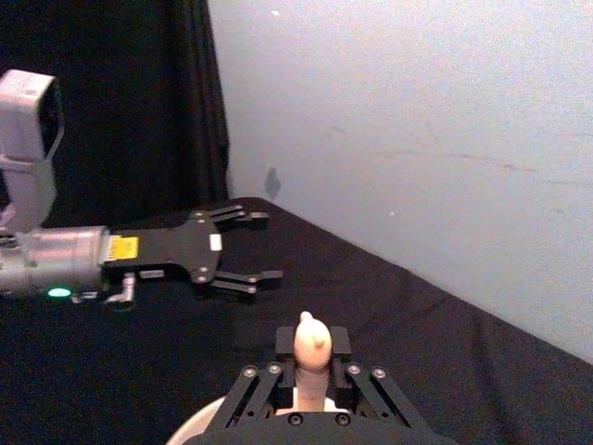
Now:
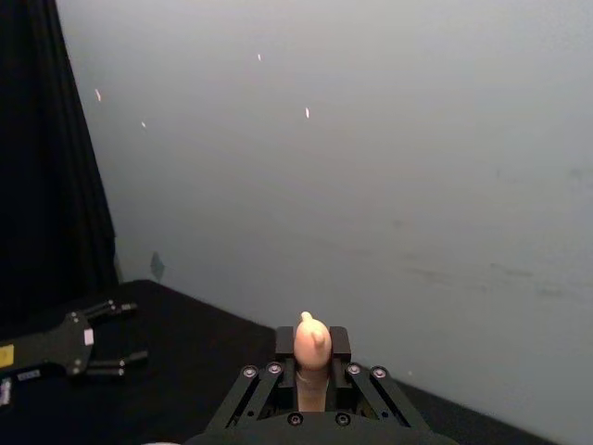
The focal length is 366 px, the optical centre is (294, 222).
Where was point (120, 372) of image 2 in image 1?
[251, 289]
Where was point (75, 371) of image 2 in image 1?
[201, 279]
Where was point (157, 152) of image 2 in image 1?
[288, 46]
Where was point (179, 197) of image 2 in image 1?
[309, 102]
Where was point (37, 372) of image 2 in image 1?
[161, 272]
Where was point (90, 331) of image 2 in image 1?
[217, 236]
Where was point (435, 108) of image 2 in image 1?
out of view
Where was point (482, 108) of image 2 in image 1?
out of view
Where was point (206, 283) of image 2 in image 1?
[328, 206]
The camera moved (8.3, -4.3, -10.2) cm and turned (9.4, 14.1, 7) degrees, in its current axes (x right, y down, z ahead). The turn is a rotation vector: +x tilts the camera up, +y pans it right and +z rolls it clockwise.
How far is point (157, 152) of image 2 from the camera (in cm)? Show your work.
In image 1: (288, 46)
Lens distortion: small
Corrected for the turn = (288, 46) rotated by (-9.4, -14.1, -7) degrees = (181, 117)
Disparity in y = 117 − 152 = -35 px
Pixels from centre = 117 − 222 = -105 px
Depth = (focal length × move down − pixels from centre × move ahead) / disparity = (366 × (-4.3) − (-105) × (-10.2)) / (-35) = (-1573.8 − 1071) / (-35) = -2644.8 / (-35) = 75.6 cm
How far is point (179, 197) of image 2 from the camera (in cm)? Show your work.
In image 1: (309, 102)
Lens distortion: small
Corrected for the turn = (309, 102) rotated by (-9.4, -14.1, -7) degrees = (208, 168)
Disparity in x = 208 − 179 = 29 px
Pixels from centre = 208 − 294 = -86 px
Depth = (focal length × move right − pixels from centre × move ahead) / disparity = (366 × 8.3 − (-86) × (-10.2)) / 29 = (3037.8 − 877.2) / 29 = 2160.6 / 29 = 74.5 cm
